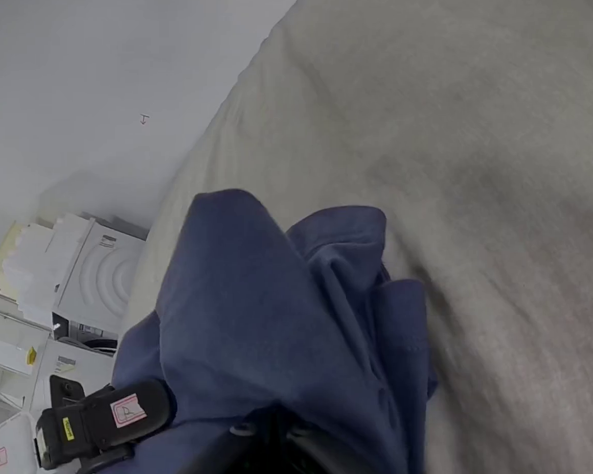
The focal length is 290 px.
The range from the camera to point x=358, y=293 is 10.1 centimeters.
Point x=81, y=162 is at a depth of 116.0 centimeters.
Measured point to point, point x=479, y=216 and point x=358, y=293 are 5.0 centimeters apart.
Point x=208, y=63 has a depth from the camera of 95.8 centimeters.
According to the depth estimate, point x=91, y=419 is 12.2 centimeters from the camera.
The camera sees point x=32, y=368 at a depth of 69.4 centimeters.
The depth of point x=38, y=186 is 118.7 centimeters.
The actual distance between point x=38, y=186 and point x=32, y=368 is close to 102.8 centimeters.
